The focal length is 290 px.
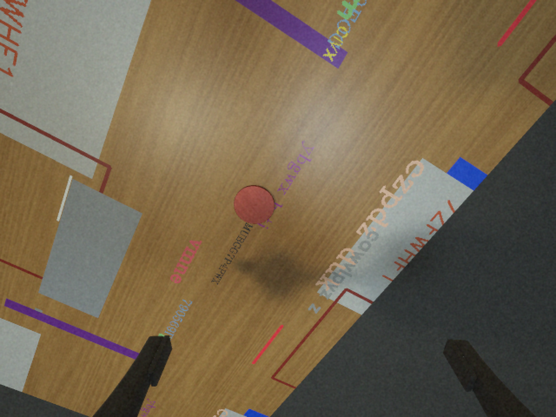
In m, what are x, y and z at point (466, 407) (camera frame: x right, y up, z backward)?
(0.143, -0.150, -0.215)

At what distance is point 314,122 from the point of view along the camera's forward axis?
0.140m

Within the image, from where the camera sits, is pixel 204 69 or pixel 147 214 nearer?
pixel 204 69

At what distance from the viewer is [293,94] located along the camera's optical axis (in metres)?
0.136

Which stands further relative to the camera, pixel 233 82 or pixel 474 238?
pixel 474 238

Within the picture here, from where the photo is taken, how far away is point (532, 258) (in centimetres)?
16.5

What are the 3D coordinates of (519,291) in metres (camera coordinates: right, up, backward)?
(0.148, -0.051, -0.174)

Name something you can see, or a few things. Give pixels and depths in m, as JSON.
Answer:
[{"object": "coin", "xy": [254, 204], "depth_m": 0.156}]

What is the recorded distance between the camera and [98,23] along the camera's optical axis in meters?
0.127

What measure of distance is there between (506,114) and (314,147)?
0.092m

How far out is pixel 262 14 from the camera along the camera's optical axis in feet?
0.406

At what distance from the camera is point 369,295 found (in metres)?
0.179

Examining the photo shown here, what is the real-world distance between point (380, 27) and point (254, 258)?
0.433ft

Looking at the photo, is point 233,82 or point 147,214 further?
point 147,214

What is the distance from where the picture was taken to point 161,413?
0.754ft

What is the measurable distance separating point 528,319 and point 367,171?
5.84 inches

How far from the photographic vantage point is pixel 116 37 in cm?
12.9

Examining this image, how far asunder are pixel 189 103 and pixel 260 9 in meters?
0.052
